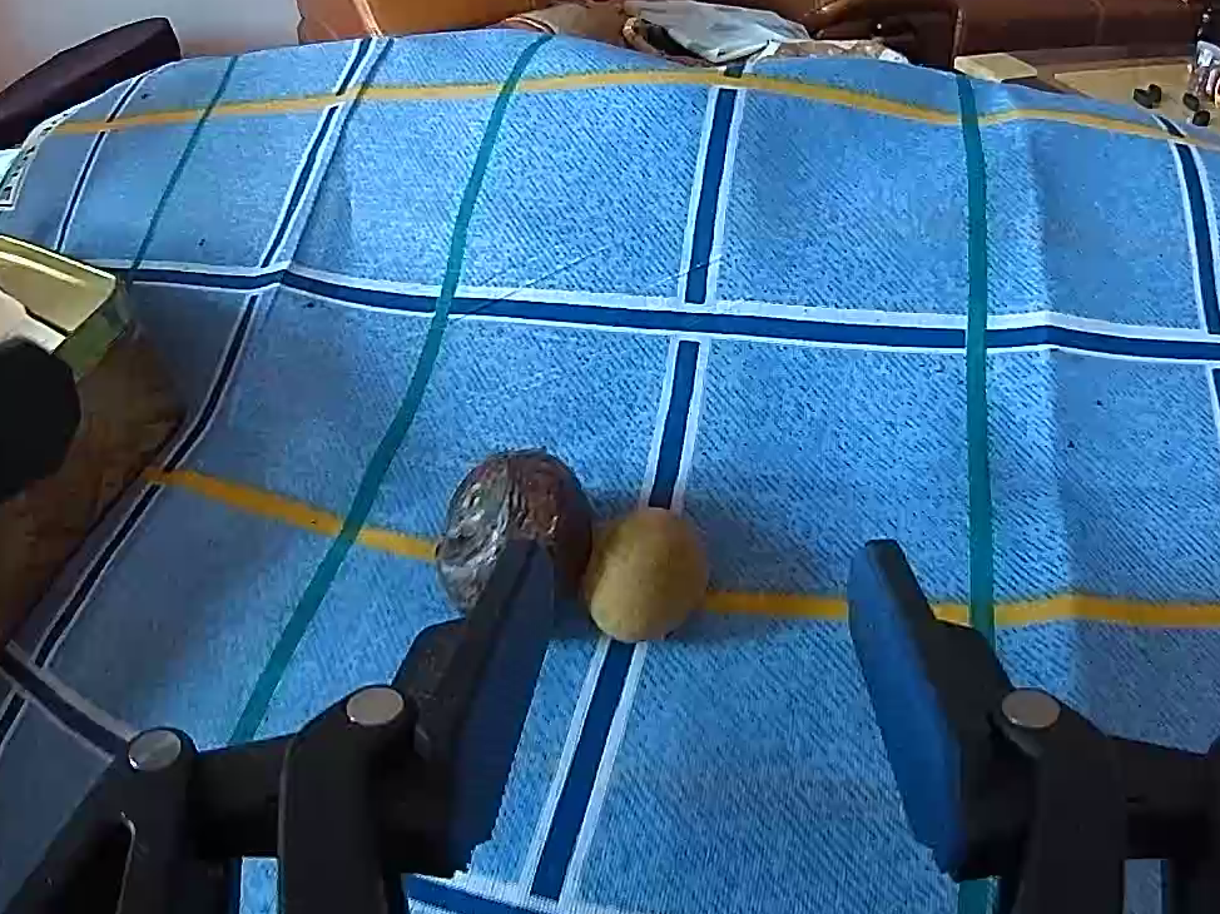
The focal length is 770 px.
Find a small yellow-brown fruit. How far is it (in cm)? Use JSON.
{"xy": [645, 574], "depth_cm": 15.2}
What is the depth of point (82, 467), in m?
0.17
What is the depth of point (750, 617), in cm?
16.3
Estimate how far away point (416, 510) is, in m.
0.19
